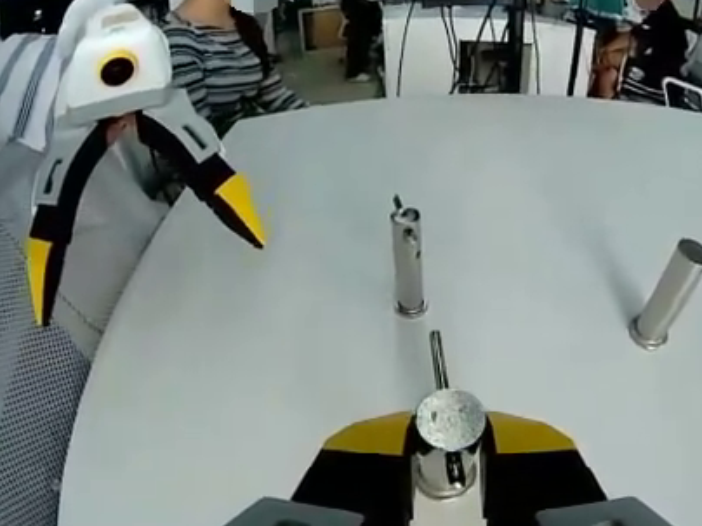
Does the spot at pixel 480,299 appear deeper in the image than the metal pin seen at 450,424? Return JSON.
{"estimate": true}
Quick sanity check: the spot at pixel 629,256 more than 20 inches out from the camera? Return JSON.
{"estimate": false}
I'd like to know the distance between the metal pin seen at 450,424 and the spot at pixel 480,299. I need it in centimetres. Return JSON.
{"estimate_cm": 12.2}
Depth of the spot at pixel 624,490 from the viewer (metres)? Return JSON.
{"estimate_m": 0.103}
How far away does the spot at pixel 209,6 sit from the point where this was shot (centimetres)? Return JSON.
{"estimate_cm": 55.1}
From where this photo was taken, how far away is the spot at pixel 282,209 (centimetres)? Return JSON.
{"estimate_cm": 30.5}
